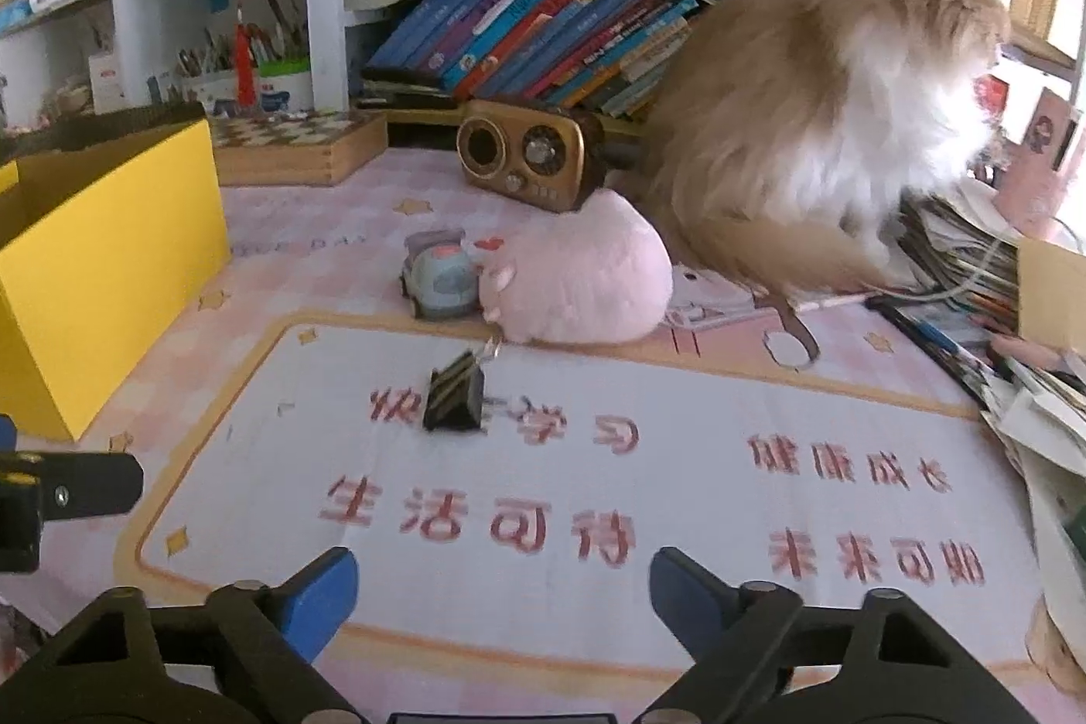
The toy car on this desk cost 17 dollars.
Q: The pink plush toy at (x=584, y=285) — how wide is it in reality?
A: 10.6 cm
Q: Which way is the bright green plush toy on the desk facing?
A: The plush toy on the desk is pink, not bright green.
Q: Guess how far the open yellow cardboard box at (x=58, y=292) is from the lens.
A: 23.0 cm
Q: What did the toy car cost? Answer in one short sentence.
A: The toy car cost 17 dollars.
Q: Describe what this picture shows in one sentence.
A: A gripper reaches over a cluttered desk with a pink plush toy, a toy car, a binder clip, a retro radio, a yellow box and a fluffy cat sitting near some books.
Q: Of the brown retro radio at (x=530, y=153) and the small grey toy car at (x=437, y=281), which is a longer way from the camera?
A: the brown retro radio
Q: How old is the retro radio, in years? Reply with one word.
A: Unknown
